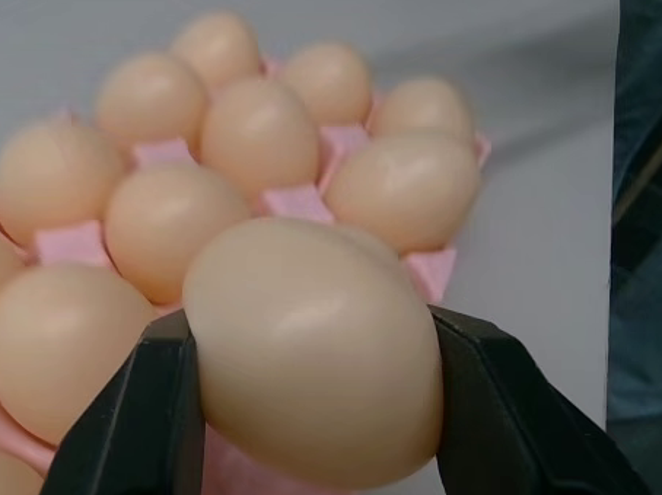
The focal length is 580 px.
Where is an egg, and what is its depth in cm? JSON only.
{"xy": [318, 348], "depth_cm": 8.0}
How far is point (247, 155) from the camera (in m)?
0.171
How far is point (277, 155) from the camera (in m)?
0.173
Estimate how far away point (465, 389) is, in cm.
8.0
